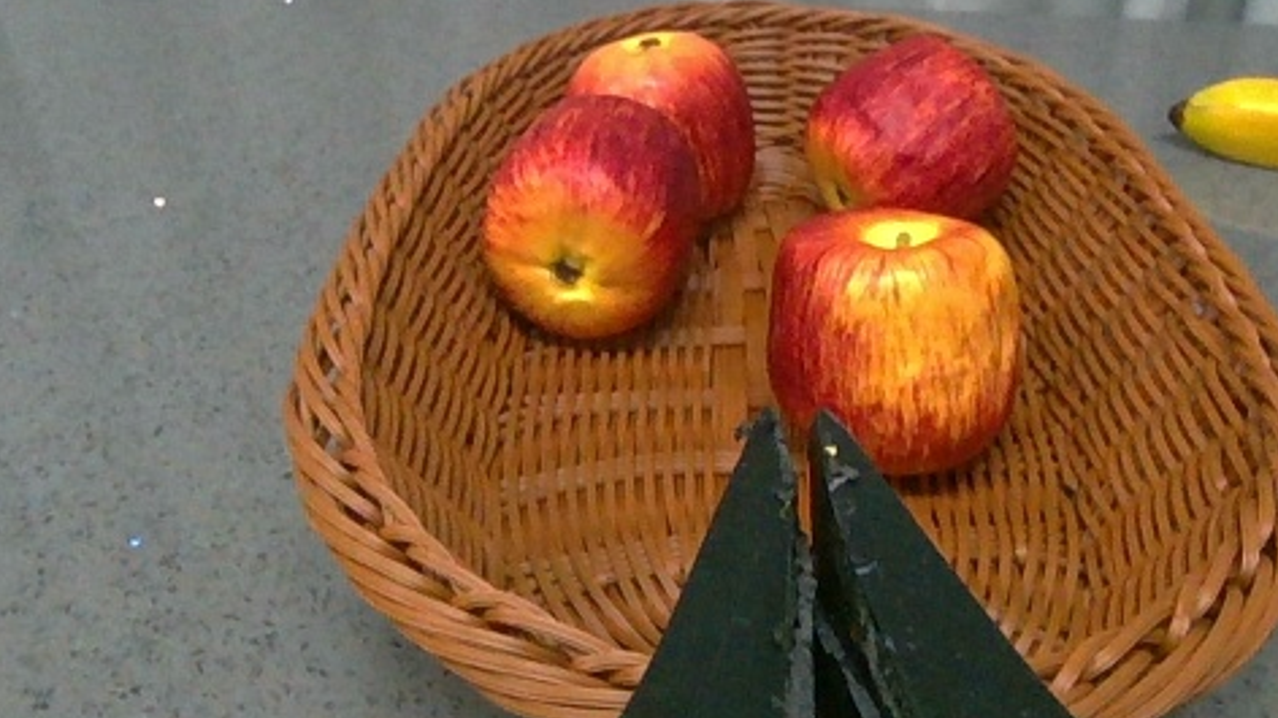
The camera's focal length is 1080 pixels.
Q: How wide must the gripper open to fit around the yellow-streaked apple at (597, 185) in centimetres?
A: about 6.5 centimeters
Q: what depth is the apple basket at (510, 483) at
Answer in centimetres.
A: about 28.8 centimeters
